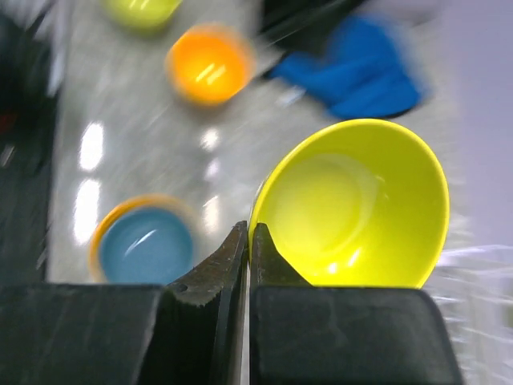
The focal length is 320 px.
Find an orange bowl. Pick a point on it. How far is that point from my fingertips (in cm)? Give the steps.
Where the fingertips would meet: pixel (251, 230), depth ≈ 14.9 cm
Orange bowl: pixel (209, 63), depth ≈ 48.8 cm
Ahead = object depth - fingertip depth = 48.8 - 14.9 = 33.9 cm
Right of the fingertips ≈ -7.7 cm
Down from the fingertips ≈ -21.6 cm
Straight-line distance = √(ahead² + right² + down²) = √(33.9² + (-7.7)² + (-21.6)²) = 40.9 cm
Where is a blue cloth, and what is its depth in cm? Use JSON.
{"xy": [361, 79], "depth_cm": 57.3}
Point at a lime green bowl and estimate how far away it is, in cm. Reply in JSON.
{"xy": [353, 204], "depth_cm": 18.4}
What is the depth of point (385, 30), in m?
0.633
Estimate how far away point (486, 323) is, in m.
0.570
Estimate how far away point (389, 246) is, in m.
0.179
